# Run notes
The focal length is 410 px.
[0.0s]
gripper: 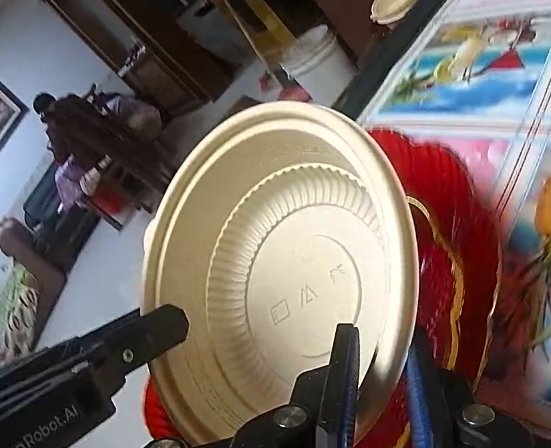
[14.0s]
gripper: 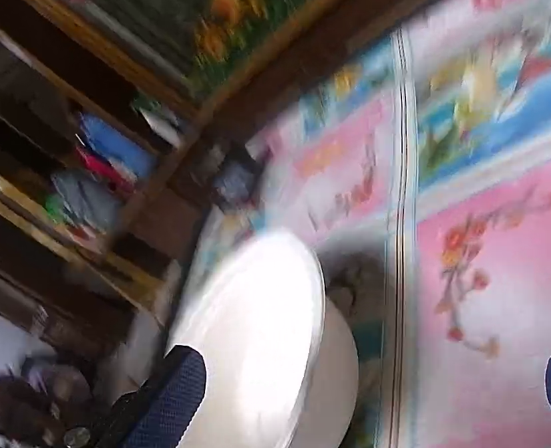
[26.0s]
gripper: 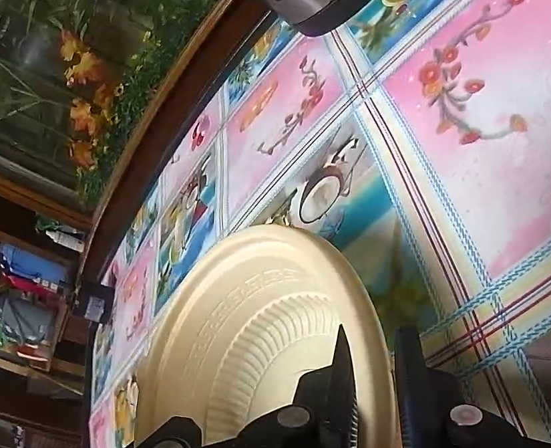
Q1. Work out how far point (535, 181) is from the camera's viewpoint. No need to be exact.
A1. Looking through the camera, point (535, 181) is about 11 cm away.

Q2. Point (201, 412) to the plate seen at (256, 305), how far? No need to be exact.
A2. Point (201, 412) and the plate seen at (256, 305) are 6 cm apart.

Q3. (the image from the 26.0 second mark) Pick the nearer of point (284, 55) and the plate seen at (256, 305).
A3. Of the plate seen at (256, 305) and point (284, 55), the one nearer the lens is the plate seen at (256, 305).

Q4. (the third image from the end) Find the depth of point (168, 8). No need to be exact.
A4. The camera is separated from point (168, 8) by 355 cm.

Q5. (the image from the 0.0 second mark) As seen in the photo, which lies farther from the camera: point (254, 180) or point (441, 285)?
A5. Of point (254, 180) and point (441, 285), the one sitting further away is point (254, 180).

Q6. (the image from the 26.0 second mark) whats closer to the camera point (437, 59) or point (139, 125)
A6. Of point (437, 59) and point (139, 125), the shallower in depth is point (437, 59).

